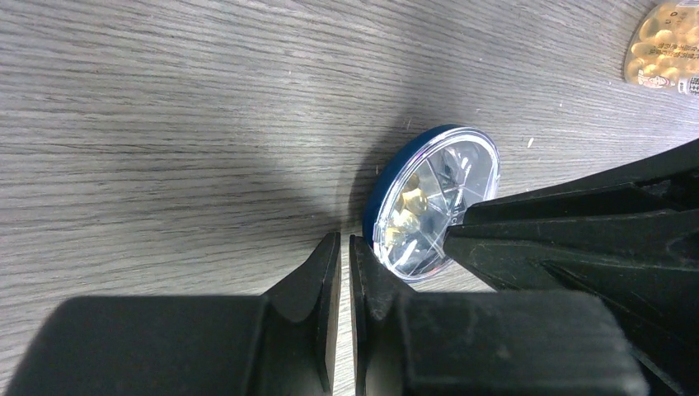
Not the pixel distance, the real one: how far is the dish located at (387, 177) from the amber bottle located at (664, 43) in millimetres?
210 mm

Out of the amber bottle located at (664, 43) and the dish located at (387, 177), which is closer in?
the dish

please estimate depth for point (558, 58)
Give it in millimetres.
188 mm

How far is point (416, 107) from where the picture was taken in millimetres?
146 mm

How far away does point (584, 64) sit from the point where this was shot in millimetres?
206 mm

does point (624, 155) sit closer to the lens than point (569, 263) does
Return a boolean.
false

